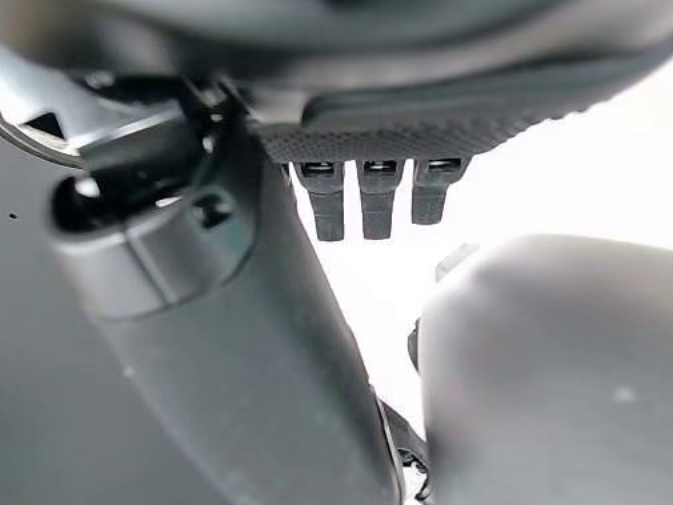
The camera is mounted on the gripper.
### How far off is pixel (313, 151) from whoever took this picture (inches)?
3

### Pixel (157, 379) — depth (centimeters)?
6

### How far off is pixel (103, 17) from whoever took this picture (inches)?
2

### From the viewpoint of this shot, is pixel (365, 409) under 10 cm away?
Yes.

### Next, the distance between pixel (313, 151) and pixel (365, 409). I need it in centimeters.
5

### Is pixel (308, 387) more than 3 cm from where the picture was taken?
Yes.

